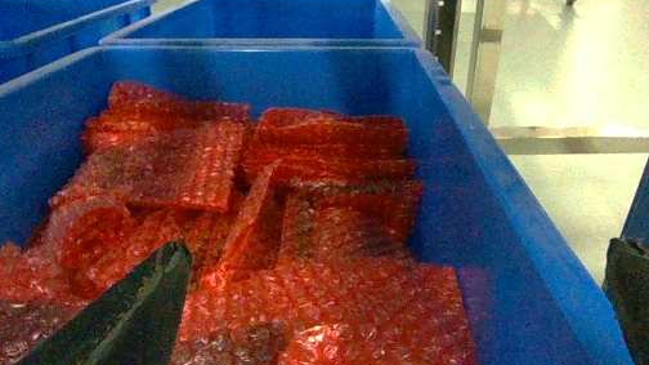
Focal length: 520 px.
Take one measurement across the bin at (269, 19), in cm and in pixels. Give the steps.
True size ~ 34.2 cm
Endpoints: (146, 19), (404, 19)
Apparent size = 404 - 146 = 258 px
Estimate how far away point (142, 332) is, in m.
0.080
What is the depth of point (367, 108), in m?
0.546
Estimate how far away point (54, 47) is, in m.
0.620
